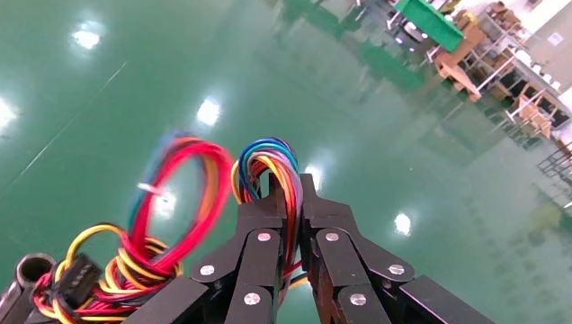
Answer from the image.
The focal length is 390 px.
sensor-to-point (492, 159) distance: 14.0 ft
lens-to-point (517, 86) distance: 19.6 ft
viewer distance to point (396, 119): 11.5 ft
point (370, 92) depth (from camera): 11.6 ft
